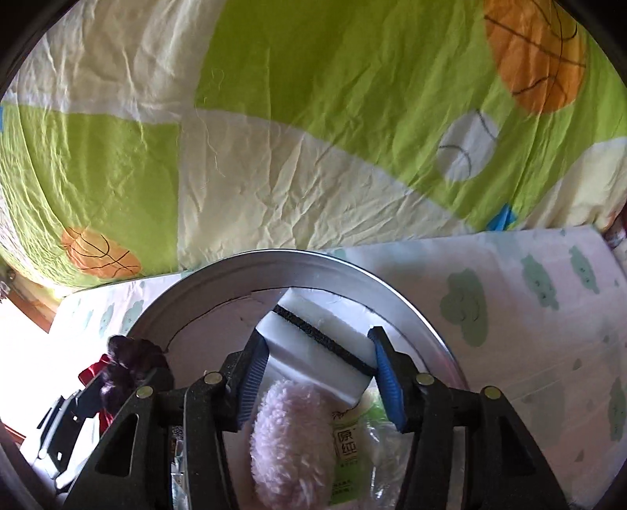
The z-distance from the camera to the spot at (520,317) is 15.3 centimetres.
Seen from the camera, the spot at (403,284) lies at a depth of 20.3 centimetres.
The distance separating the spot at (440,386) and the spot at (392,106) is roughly 17.9 centimetres.
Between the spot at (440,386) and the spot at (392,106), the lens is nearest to the spot at (440,386).
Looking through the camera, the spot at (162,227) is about 23.0 centimetres away.
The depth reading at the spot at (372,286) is 14.8 centimetres.
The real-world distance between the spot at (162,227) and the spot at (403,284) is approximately 26.0 centimetres.
